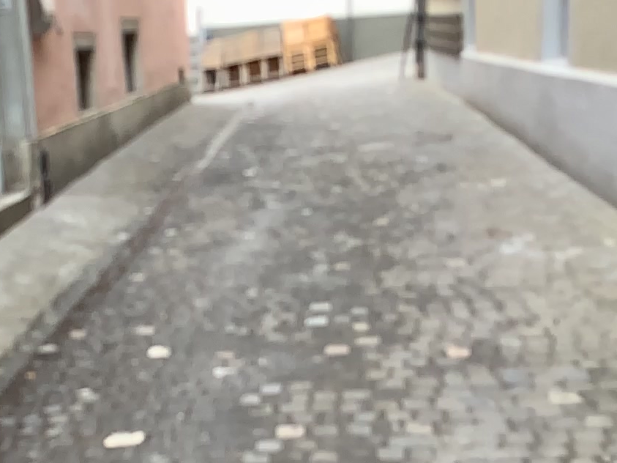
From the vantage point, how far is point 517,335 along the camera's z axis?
4586 millimetres

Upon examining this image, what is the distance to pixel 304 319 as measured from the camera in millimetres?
4964

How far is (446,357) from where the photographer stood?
439 cm

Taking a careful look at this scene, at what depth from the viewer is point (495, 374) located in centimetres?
419

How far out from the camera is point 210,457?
3.59m

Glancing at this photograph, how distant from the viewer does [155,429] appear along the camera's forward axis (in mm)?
3835
